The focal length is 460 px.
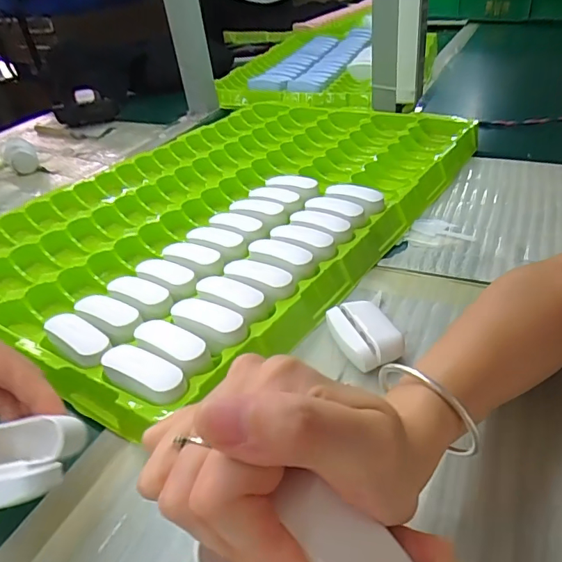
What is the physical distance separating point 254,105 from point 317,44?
450mm

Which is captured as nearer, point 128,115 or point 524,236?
point 524,236

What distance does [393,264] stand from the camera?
0.440 meters

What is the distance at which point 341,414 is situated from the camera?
125 mm

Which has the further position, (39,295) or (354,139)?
(354,139)

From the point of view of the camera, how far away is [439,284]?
16.01 inches

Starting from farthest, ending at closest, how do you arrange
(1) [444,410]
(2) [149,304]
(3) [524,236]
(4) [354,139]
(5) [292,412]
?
(4) [354,139], (3) [524,236], (2) [149,304], (1) [444,410], (5) [292,412]

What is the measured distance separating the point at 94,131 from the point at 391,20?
0.558m

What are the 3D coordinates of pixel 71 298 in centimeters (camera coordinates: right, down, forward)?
(-18.9, 1.9, 45.7)

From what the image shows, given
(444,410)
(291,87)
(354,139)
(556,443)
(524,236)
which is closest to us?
(444,410)

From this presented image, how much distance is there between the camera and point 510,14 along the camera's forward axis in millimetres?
1513

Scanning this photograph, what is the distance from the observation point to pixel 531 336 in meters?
0.240

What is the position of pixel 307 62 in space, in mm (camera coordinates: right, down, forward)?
(66, -461, 1038)

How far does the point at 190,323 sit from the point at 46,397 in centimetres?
10.2

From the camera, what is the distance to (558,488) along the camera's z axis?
0.242 m

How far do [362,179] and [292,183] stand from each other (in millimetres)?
88

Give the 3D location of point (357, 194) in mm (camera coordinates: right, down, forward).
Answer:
(81, -87, 478)

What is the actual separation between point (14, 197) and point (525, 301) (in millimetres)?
648

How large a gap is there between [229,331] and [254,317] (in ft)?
0.085

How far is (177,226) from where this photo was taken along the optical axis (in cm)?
55.2

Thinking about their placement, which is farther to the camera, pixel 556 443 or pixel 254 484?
pixel 556 443

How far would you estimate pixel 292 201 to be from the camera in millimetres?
497

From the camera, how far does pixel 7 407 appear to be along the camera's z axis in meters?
0.292
